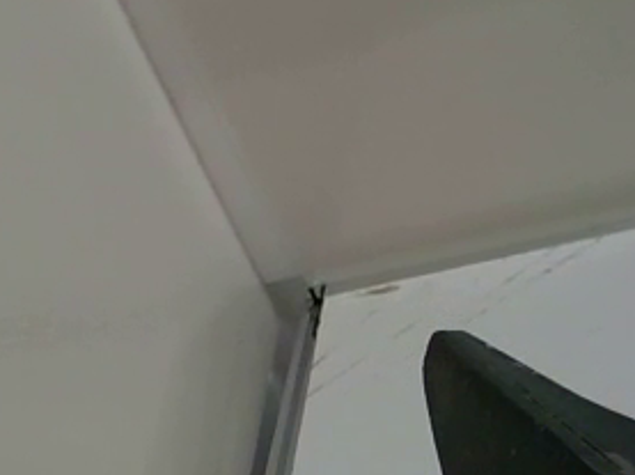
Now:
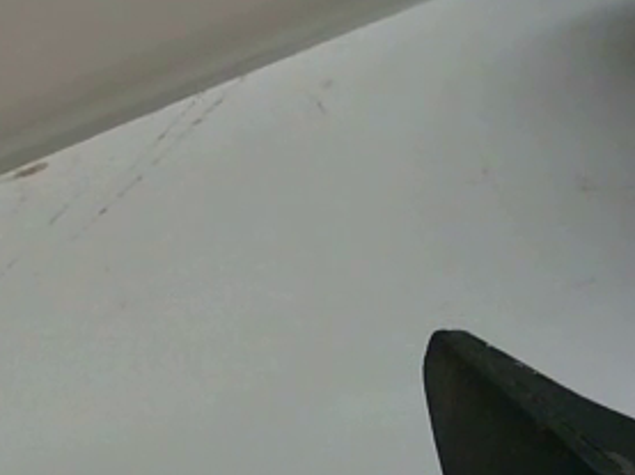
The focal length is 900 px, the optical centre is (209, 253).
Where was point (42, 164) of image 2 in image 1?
[394, 286]
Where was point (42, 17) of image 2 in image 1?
[421, 159]
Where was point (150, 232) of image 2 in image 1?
hidden
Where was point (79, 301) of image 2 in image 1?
[412, 409]
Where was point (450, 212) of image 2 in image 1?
out of view
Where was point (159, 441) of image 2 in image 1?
out of view
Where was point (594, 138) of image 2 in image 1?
out of view
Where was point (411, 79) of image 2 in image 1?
out of view
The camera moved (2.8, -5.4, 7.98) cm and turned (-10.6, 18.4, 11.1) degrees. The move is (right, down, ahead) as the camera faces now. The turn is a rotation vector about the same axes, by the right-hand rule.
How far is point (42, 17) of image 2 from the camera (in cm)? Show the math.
In image 1: (421, 159)
Lens distortion: small
Corrected for the turn = (421, 159) rotated by (10.6, -18.4, -11.1) degrees = (92, -23)
Parallax in x = 92 - 42 = 50 px
Pixels from centre = 92 - 209 = -117 px
Depth = (focal length * move right - pixels from centre * move ahead) / parallax = (900 * 2.8 - (-117) * 7.98) / 50 = (2520 - (-933.66)) / 50 = 3453.66 / 50 = 69.1 cm
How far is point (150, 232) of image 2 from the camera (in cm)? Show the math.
In image 1: hidden, so can't triangulate
Estimated depth ~ 63.8 cm
